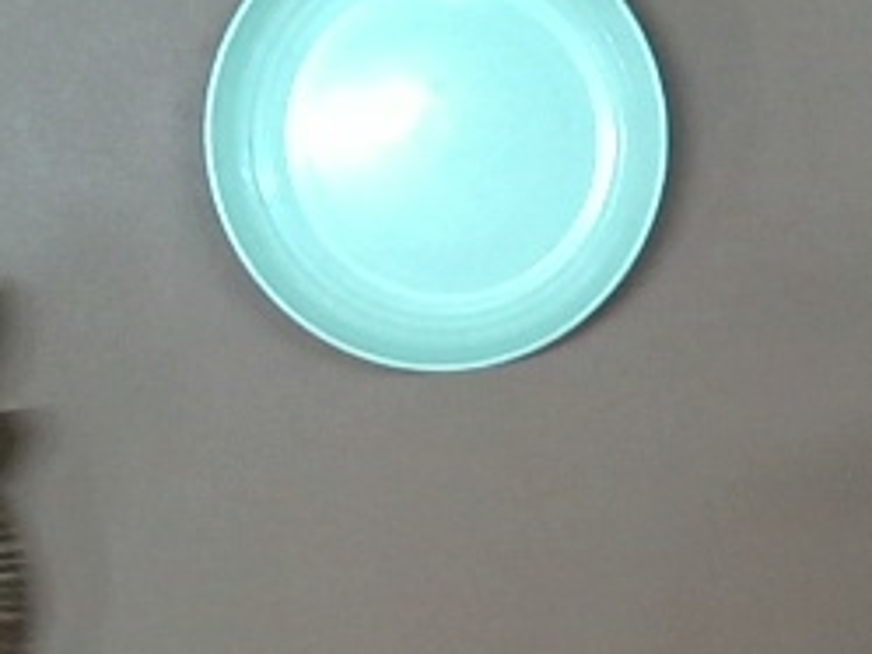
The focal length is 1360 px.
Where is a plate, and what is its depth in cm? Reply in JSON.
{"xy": [432, 113], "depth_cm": 59.5}
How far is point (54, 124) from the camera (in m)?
0.60
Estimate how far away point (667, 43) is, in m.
0.59
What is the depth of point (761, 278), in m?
0.61
